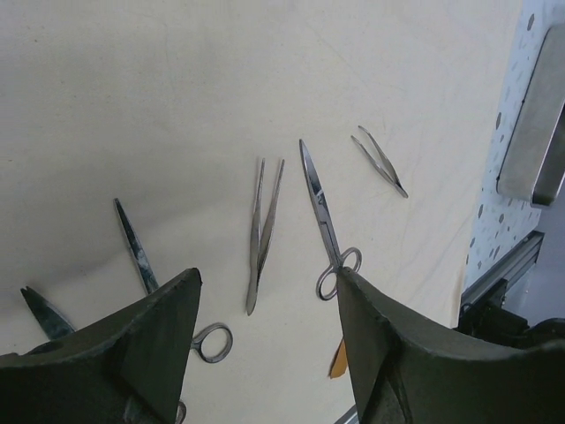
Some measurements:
Query: Determine the axial distance between the fingertips and the scissors seen at column 338, row 258. Give it in inches. Return JSON.
Result: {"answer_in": 3.0}
Query: Please report the left/right offset of the scissors seen at column 338, row 258 from the gripper. Give it in inches. Return JSON. Use signs: + is left.
Result: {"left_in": -1.9}
